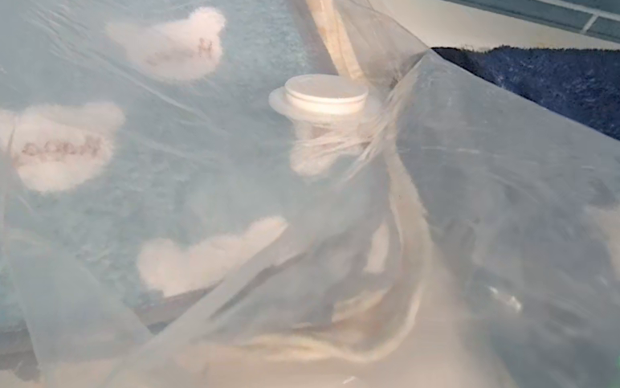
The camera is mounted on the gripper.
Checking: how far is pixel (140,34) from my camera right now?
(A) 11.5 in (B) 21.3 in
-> A
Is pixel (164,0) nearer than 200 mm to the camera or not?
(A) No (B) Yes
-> A
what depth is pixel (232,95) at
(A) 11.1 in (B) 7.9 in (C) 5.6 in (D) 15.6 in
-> A
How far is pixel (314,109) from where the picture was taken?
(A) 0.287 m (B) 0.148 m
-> A
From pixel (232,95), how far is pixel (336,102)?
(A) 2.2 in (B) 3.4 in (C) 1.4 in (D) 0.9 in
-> A
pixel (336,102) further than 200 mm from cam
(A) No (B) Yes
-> B
